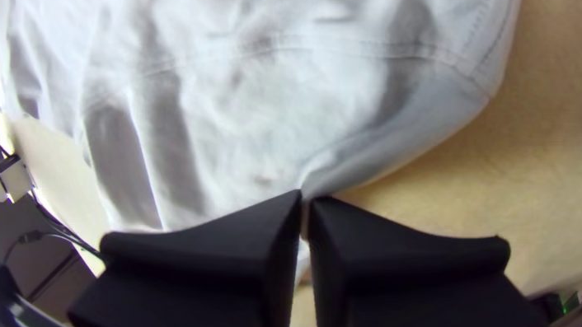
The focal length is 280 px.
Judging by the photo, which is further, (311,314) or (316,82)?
(311,314)

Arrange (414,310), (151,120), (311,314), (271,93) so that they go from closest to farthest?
(414,310), (271,93), (151,120), (311,314)

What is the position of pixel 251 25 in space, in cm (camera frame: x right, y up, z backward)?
(-1.4, 4.7, -8.9)

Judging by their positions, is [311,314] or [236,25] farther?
[311,314]

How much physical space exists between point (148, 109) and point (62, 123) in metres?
0.120

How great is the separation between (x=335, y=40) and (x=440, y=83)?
37mm

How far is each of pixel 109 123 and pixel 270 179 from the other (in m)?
0.105

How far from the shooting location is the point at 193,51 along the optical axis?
4.00 inches

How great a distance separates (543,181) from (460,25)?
0.255ft

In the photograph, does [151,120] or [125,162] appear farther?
[125,162]

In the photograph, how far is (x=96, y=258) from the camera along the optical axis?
13.52 inches

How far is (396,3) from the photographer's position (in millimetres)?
70

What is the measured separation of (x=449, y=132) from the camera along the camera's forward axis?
8.6 cm

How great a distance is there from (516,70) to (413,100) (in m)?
0.040

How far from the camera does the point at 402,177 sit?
4.13 inches

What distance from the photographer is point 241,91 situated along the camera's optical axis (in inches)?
4.02

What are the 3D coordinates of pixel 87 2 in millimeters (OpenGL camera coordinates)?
(-116, 83, -108)

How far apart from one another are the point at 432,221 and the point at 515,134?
0.052 metres

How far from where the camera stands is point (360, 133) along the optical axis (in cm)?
9.5

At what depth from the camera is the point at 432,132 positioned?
8.7cm

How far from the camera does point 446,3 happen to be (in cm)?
6.6

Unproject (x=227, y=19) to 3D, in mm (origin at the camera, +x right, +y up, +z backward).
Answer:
(-24, 51, -90)

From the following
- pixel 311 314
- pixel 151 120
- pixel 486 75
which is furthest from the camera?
pixel 311 314
